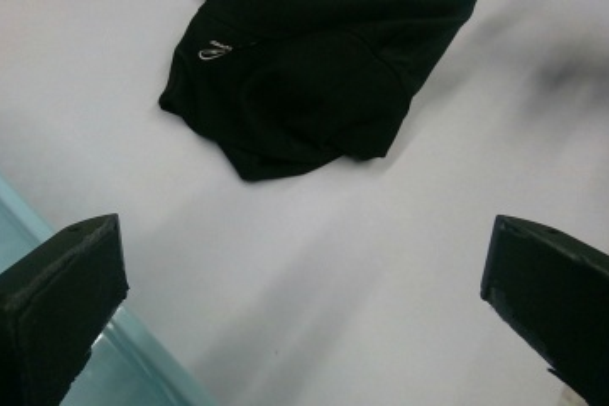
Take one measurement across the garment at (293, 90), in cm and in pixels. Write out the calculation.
Real size ≈ 18.3 cm
Edge pixels: (164, 90), (416, 90)
Size in pixels = 416 − 164 = 252 px
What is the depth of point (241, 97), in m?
0.234
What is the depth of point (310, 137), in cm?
24.4
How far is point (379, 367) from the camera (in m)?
0.197
